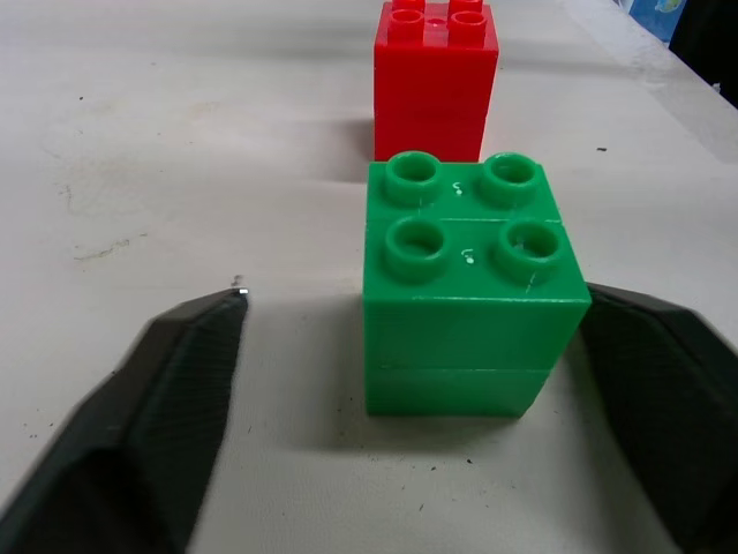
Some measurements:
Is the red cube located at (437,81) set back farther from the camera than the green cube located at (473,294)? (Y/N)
Y
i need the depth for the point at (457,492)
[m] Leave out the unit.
0.080
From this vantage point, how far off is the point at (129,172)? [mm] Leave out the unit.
140
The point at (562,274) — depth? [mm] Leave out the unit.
69
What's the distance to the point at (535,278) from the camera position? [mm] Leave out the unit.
67
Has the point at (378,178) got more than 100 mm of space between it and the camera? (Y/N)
N
